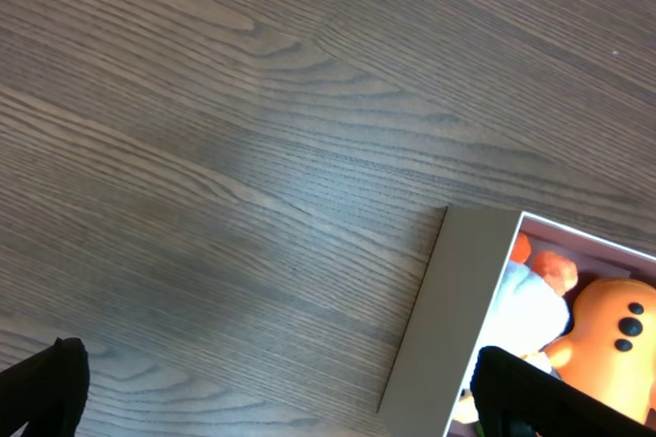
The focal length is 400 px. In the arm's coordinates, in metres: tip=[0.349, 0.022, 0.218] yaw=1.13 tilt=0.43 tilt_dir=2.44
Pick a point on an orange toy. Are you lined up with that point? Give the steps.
Orange toy: at (604, 357)
Spot straight below the gripper: (248, 249)
Offset right in the picture ~ 0.271 m
Offset up in the picture ~ -0.077 m
Picture right, in the arm's axes = (cos(yaw), sin(yaw)) = (cos(1.13), sin(1.13)) = (0.427, 0.904)
Picture up, in the arm's axes = (-sin(yaw), cos(yaw)) = (-0.904, 0.427)
Move = offset right * picture right + offset up * picture up = 0.271 * (0.427, 0.904) + (-0.077) * (-0.904, 0.427) = (0.185, 0.212) m
New position = tip + move = (0.349, 0.022) + (0.185, 0.212) = (0.534, 0.234) m
Length of the move = sqrt(0.185**2 + 0.212**2) = 0.281 m
Lined up (within 0.02 m)? 0.281 >= 0.02, so no
